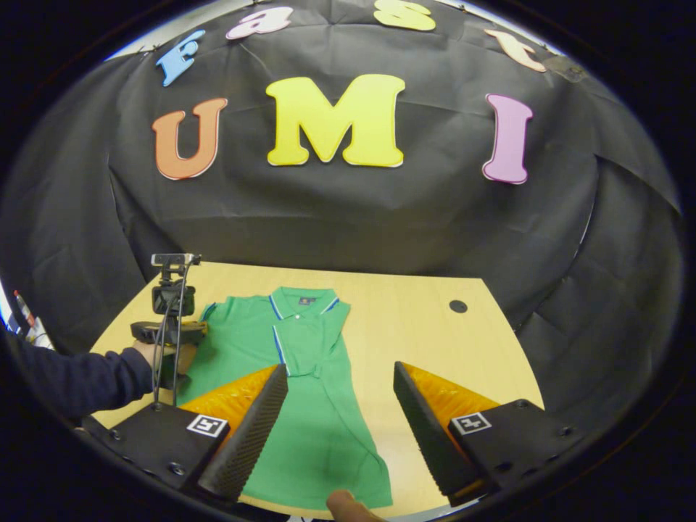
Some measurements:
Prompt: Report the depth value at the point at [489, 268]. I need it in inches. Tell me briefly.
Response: It's 27.7 inches away.

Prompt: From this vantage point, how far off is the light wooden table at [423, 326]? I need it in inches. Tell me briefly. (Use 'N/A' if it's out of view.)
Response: It's roughly 20.8 inches from the lens.

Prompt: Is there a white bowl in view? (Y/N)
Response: N

